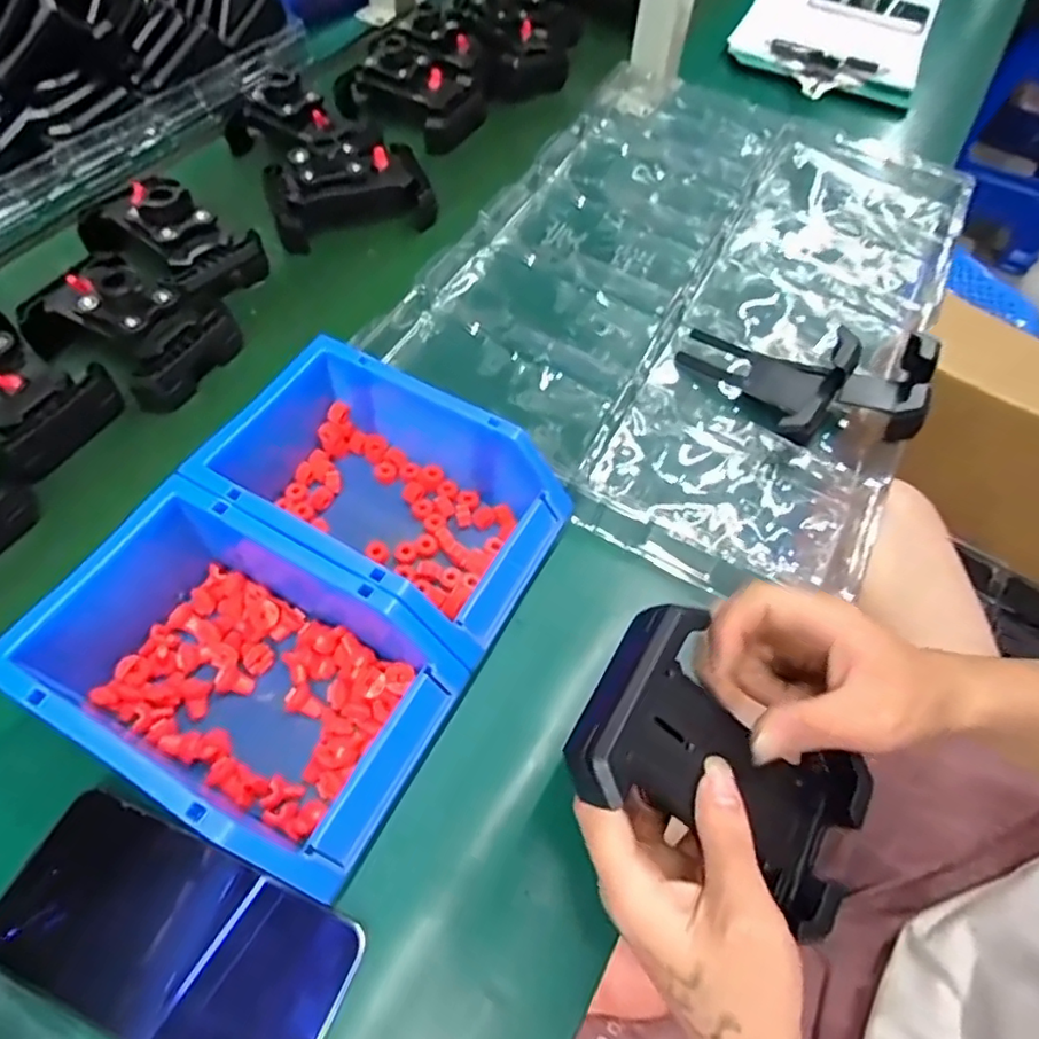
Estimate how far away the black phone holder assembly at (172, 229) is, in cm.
52.2
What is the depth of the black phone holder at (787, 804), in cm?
29.8
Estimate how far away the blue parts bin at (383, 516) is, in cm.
38.9
